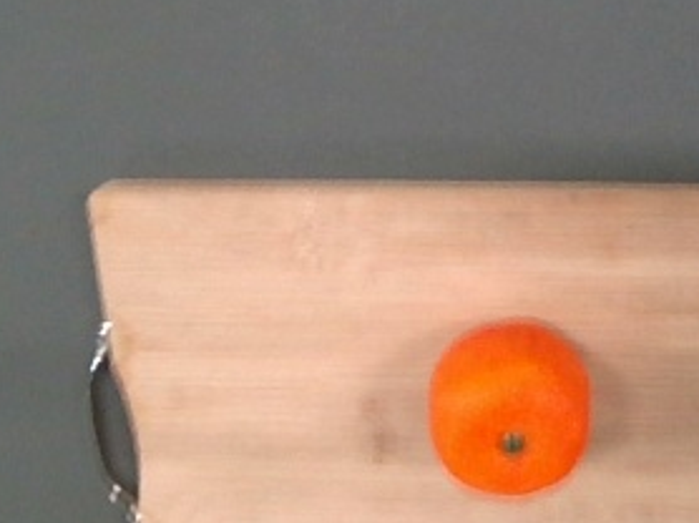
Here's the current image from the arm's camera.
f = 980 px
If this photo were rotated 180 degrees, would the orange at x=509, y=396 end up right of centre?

No.

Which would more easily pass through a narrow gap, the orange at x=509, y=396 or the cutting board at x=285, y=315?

The orange.

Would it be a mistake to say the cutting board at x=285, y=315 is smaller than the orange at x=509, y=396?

Yes.

